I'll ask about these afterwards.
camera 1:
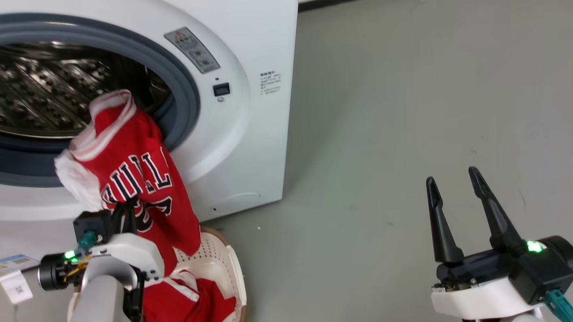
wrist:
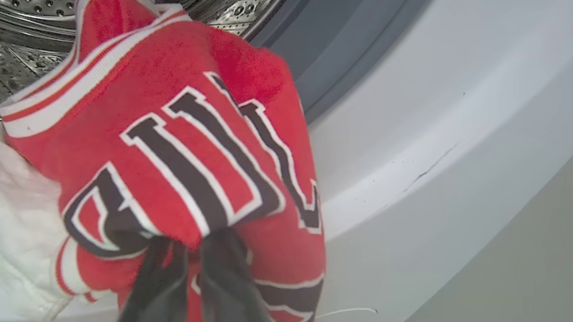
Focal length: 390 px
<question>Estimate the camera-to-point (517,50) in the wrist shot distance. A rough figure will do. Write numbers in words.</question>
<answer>twenty-one centimetres</answer>
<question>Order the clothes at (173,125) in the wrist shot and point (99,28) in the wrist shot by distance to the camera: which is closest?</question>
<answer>the clothes at (173,125) in the wrist shot</answer>
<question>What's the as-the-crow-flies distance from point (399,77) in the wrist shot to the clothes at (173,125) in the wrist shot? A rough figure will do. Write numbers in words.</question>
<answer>fourteen centimetres</answer>
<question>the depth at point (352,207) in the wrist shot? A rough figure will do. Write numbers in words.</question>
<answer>twenty-six centimetres</answer>
